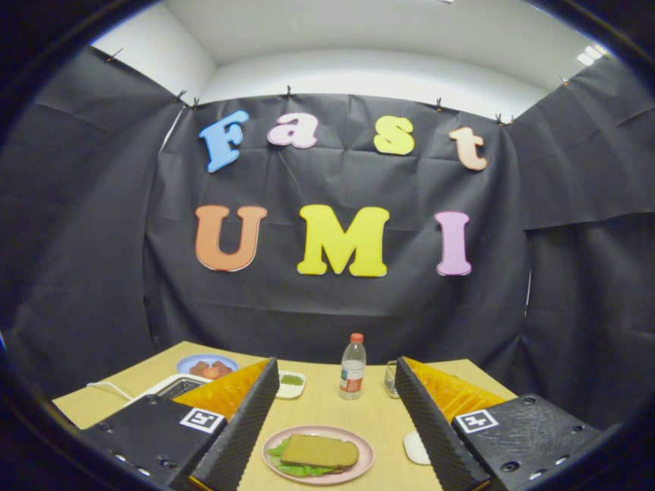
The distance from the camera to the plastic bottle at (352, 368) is 0.542 m.
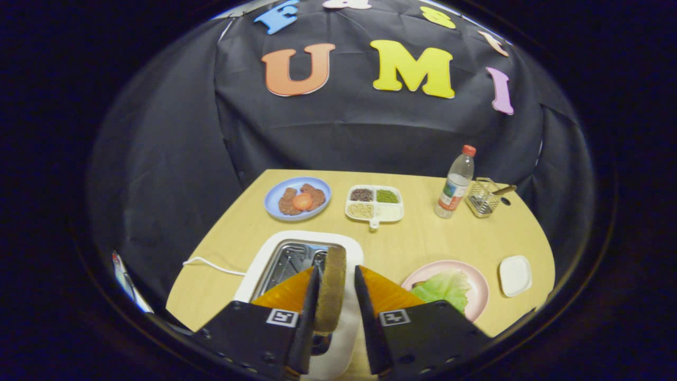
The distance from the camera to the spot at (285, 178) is 0.648 m.
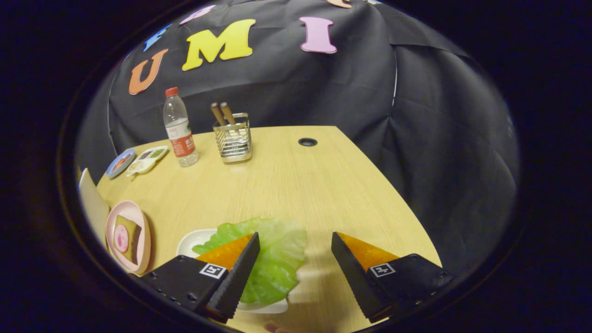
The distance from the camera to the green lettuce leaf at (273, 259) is 0.140 m.
